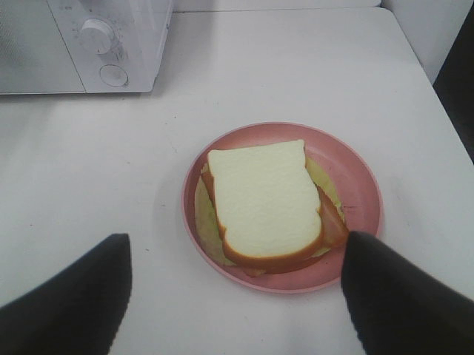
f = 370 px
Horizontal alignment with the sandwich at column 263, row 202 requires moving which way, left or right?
right

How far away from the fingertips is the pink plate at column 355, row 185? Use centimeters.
31.4 cm

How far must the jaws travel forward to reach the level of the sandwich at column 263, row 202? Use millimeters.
210 mm

